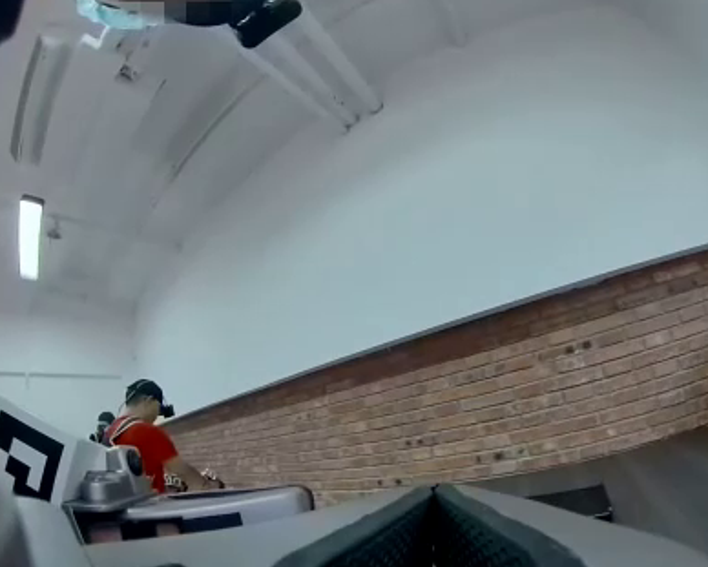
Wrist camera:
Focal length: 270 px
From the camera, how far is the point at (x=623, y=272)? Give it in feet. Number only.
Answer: 2.3
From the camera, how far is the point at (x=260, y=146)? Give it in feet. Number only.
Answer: 7.3
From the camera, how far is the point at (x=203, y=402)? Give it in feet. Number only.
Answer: 6.6
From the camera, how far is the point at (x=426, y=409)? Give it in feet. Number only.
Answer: 3.6
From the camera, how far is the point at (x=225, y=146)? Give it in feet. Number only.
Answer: 7.3
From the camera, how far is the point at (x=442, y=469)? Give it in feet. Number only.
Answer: 3.1
